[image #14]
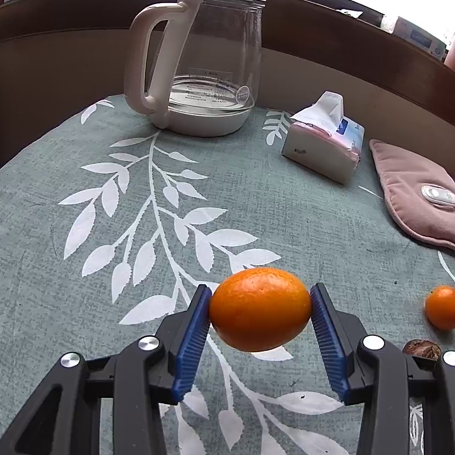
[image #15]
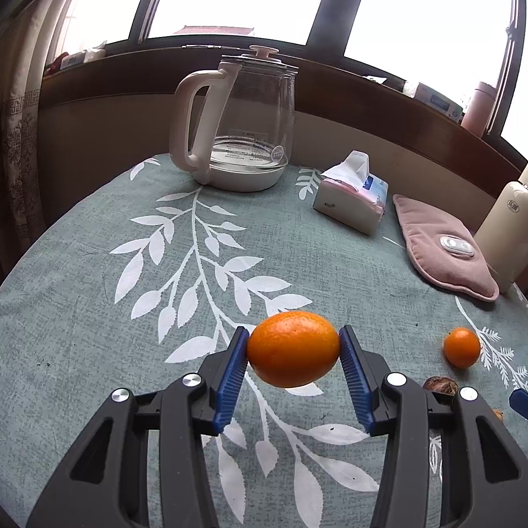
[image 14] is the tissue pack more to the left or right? Right
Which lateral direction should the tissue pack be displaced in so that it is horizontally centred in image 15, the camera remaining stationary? Left
